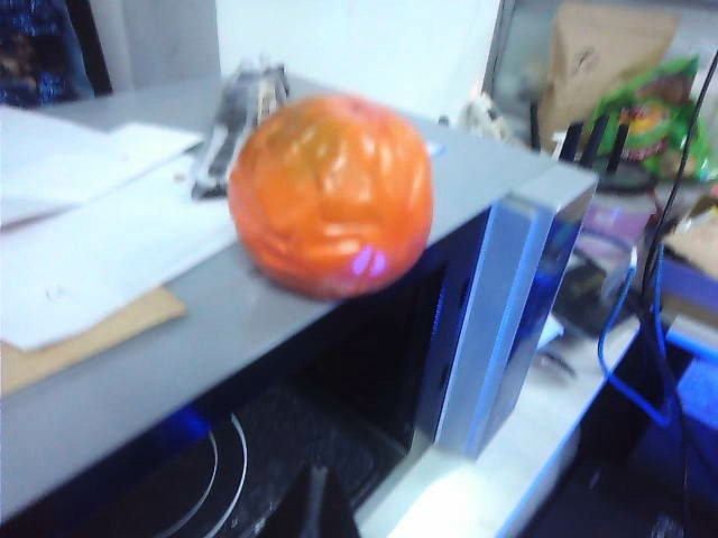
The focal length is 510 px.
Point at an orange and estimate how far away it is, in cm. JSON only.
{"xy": [332, 193], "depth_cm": 16.2}
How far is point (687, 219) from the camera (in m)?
0.777
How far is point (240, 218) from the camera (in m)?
0.183
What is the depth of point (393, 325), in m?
0.347
